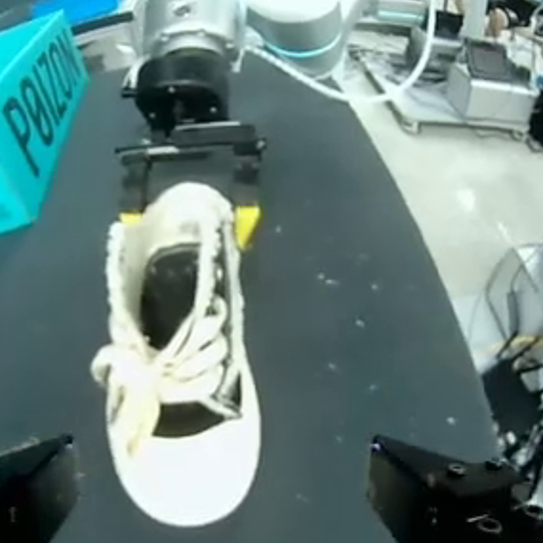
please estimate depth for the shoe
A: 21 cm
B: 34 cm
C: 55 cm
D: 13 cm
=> A
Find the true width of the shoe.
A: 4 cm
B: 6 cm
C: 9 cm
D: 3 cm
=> C
